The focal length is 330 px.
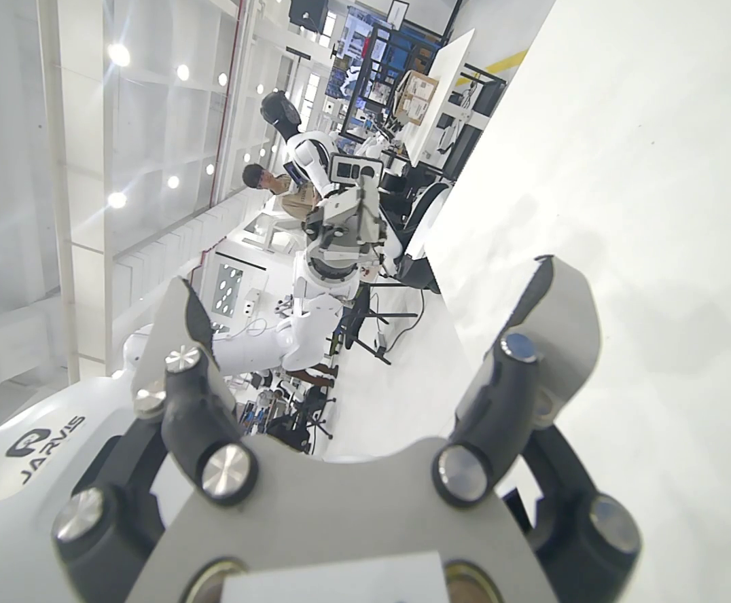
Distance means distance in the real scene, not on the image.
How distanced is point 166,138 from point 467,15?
14.397ft

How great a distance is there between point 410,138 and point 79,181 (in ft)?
12.367

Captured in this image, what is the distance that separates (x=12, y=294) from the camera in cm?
329.2

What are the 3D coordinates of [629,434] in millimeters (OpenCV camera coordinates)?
(163, 80, 207)

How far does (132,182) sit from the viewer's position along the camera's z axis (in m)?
3.936

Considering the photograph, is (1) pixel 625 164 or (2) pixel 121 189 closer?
(1) pixel 625 164

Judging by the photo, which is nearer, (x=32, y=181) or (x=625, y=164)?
(x=625, y=164)

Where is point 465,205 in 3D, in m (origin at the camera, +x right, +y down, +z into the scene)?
(0.182, -0.178, 0.539)

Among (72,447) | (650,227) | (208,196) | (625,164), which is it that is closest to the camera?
(650,227)

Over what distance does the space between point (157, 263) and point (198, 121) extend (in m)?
2.367

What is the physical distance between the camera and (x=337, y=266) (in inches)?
14.40

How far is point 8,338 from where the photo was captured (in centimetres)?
342.1

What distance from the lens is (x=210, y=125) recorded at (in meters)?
4.935

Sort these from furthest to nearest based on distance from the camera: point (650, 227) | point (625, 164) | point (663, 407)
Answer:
point (625, 164) > point (650, 227) > point (663, 407)

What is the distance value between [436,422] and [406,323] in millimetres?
995

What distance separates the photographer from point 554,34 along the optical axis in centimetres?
41.2

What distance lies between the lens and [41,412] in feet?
1.211

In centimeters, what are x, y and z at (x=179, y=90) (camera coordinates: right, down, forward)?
(-265.4, -303.4, 389.4)

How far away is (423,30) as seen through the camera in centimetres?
380.0

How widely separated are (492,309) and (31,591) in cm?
50.3

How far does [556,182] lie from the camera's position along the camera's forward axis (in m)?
0.328

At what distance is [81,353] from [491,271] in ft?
19.540
